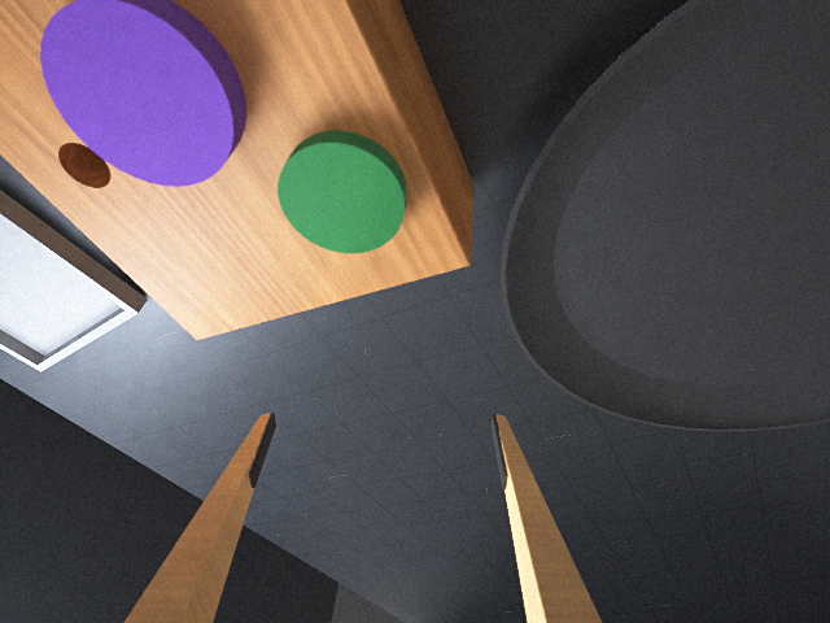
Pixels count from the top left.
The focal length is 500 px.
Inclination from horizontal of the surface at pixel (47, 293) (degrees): 0
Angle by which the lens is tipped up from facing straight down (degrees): 45
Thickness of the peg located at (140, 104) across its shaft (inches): 1.9
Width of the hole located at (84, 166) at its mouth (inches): 0.6
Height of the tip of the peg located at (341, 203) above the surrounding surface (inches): 0.3
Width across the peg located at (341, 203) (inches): 1.5
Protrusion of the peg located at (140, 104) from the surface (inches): 0.4
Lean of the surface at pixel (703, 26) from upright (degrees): 65
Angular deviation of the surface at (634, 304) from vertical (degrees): 90
